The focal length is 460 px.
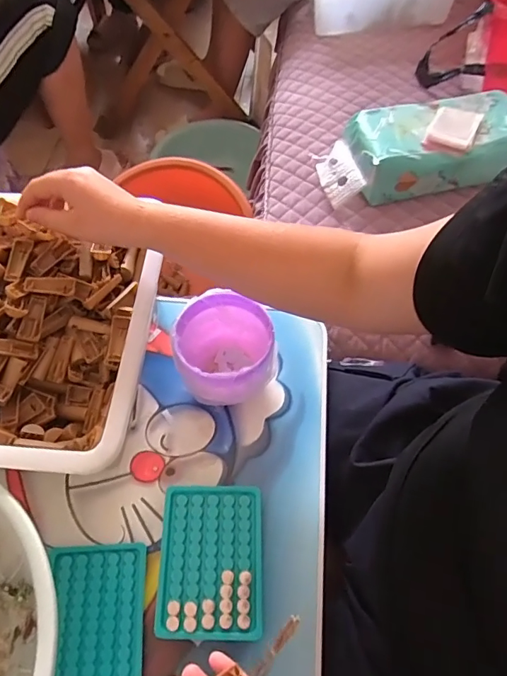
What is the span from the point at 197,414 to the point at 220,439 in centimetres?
4.0

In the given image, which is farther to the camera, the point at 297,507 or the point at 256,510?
the point at 297,507

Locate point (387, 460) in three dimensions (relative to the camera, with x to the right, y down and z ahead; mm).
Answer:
(139, 132, 497)

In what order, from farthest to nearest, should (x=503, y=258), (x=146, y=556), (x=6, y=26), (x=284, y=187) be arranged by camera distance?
(x=6, y=26)
(x=284, y=187)
(x=146, y=556)
(x=503, y=258)

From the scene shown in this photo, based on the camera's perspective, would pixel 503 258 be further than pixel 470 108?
No

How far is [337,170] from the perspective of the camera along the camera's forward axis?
0.805 meters

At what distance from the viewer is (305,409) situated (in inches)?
21.56

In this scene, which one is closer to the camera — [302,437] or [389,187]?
[302,437]

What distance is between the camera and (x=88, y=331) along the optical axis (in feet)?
1.613

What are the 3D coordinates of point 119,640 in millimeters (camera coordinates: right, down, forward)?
(-125, 280, 411)

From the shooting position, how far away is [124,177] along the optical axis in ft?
2.986

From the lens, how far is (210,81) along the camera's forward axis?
4.463ft

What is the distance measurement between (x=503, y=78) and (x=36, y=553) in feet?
3.583

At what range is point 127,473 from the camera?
498 millimetres

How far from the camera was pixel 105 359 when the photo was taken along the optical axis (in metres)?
0.472

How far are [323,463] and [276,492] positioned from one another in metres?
0.065

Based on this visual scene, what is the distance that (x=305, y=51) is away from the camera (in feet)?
3.580

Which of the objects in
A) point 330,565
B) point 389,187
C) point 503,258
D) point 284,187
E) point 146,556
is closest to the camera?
point 503,258

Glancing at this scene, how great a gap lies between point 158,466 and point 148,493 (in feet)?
0.097

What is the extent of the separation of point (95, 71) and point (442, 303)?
200.0 cm

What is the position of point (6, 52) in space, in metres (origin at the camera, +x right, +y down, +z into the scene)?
(-0.546, -0.622, 0.998)

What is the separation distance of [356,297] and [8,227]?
0.381 meters

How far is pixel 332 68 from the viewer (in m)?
1.026
